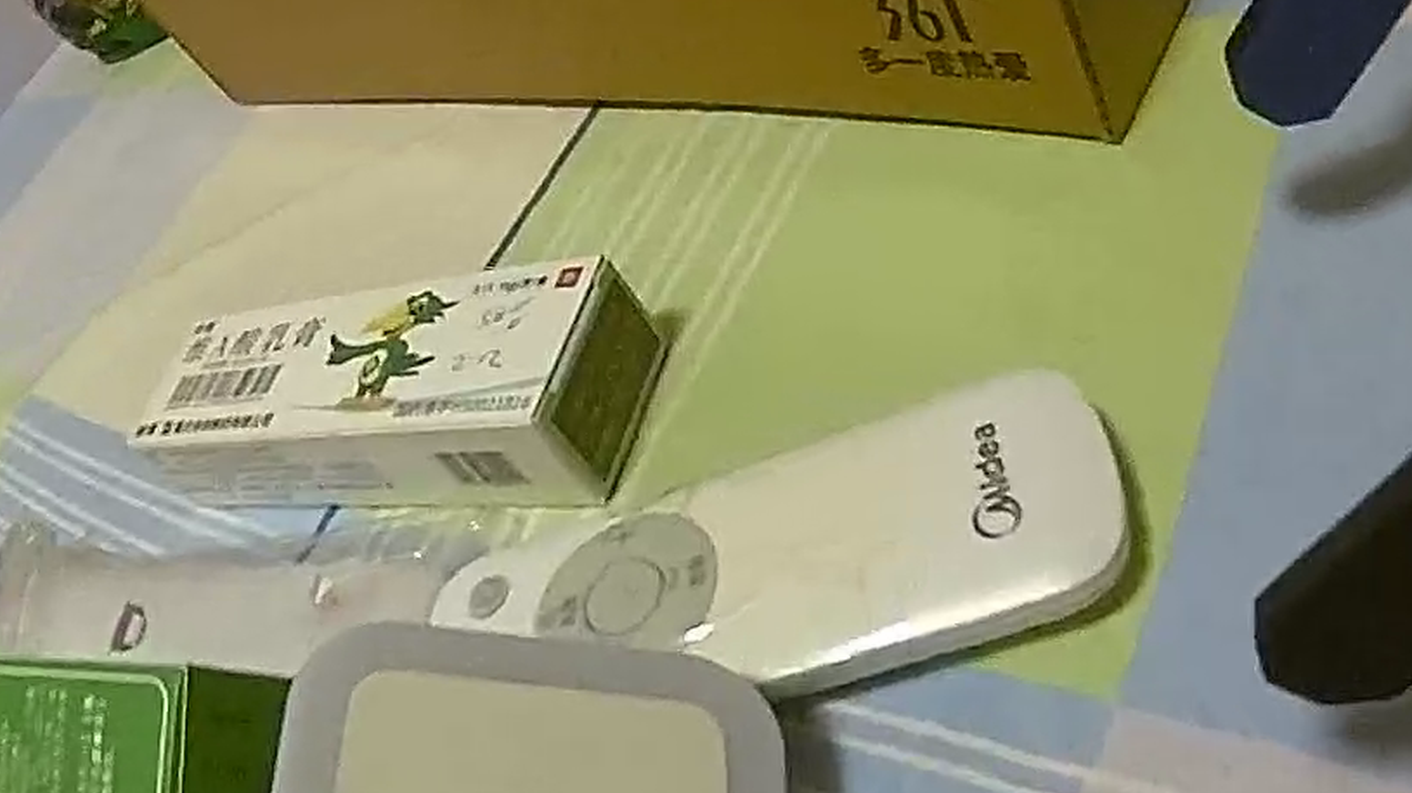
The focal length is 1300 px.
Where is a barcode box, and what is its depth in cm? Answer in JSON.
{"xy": [491, 383], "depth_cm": 22.9}
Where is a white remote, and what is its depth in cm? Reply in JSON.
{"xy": [953, 523], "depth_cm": 17.4}
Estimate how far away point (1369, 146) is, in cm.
18.1
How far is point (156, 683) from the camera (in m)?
0.176
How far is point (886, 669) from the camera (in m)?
0.178
